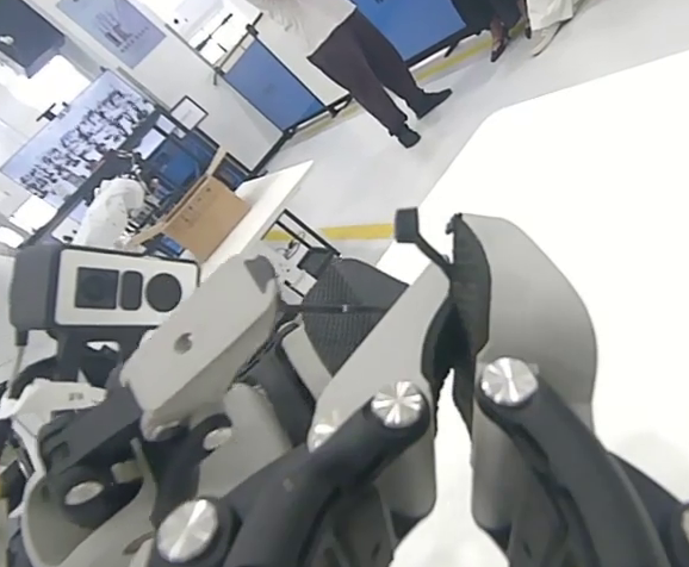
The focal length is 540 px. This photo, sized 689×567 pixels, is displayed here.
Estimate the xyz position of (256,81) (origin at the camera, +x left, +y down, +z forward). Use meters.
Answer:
(0.662, -1.708, 4.717)

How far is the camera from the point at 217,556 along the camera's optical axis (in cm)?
7.6

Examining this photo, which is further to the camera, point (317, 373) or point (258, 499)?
point (317, 373)

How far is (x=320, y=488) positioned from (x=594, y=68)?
2240mm

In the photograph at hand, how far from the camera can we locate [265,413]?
18.0 centimetres

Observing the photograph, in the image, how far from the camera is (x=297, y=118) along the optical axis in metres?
4.914

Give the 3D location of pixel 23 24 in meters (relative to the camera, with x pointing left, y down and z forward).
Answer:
(1.995, -1.738, 4.155)

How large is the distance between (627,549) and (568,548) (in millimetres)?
11

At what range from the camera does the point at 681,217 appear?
1.036 feet

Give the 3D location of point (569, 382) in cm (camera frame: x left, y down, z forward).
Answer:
(-4.1, 1.8, 9.0)

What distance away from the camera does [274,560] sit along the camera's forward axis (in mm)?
71

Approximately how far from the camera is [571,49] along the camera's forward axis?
212.4 centimetres

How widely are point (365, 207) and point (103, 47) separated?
252.6 centimetres

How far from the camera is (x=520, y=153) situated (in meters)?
0.558

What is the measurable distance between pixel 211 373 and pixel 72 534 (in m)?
0.075

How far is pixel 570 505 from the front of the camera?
0.068m

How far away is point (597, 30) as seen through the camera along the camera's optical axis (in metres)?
2.036

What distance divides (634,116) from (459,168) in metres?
0.260

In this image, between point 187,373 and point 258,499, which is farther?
point 187,373

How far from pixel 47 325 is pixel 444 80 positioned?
3.290m
